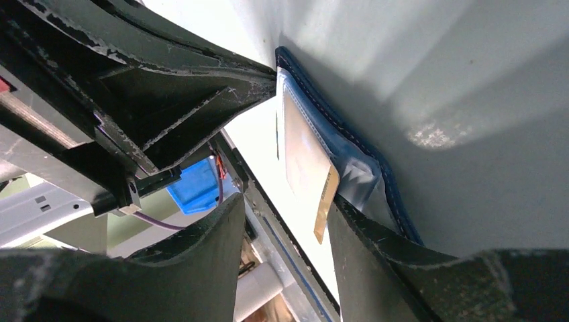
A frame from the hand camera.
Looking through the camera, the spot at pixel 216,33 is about 21.4cm away.
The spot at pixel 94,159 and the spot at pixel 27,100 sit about 4.4cm from each other.
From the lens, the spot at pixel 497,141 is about 7.3cm away.
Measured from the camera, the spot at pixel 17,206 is 29.9cm away.
